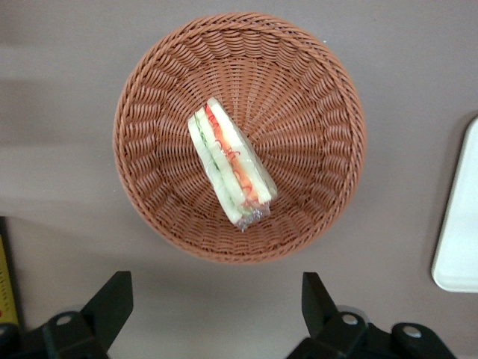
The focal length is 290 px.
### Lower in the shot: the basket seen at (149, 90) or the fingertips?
the fingertips

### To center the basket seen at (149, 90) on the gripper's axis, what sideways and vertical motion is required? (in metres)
left: 0.093 and up: 0.130

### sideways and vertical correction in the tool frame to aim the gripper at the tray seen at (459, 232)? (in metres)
right: 0.327 and down: 0.059

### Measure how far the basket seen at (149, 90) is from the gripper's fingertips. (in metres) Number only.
0.254

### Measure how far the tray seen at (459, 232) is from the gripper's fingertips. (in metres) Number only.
0.411

